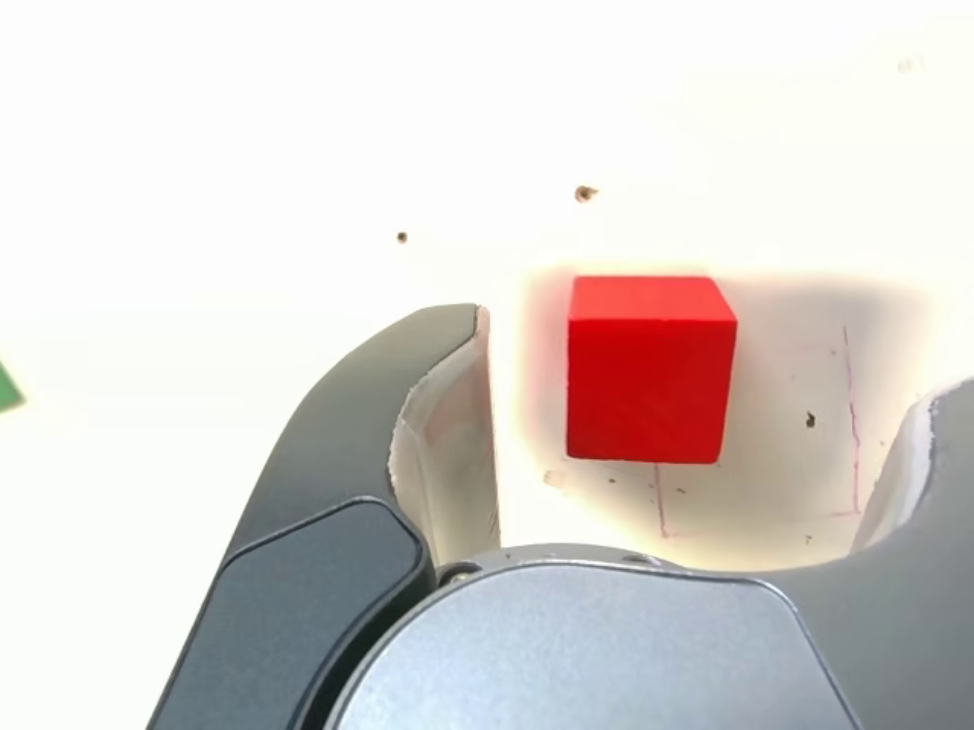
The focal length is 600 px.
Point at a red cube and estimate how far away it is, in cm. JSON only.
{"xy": [650, 368], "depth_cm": 14.8}
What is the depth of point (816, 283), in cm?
16.7
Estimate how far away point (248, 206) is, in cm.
19.1
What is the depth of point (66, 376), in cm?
23.3
